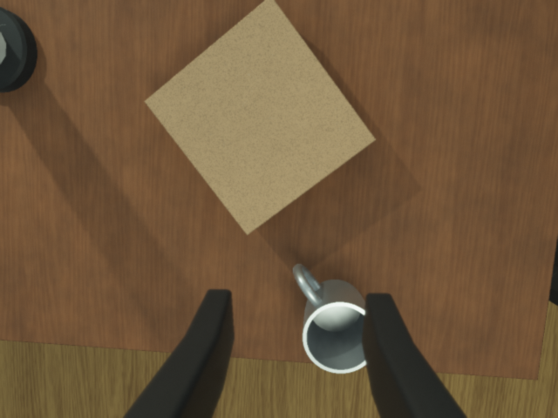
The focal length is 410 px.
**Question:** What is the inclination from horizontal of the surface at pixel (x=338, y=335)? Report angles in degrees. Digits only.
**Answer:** 84

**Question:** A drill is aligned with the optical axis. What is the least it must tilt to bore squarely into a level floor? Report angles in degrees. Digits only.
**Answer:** 9

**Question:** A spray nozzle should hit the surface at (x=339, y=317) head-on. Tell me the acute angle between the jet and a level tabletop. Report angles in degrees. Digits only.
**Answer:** 90

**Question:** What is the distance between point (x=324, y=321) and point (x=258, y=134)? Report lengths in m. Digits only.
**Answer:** 0.225

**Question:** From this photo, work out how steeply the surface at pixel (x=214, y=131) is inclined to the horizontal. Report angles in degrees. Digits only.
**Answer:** 0

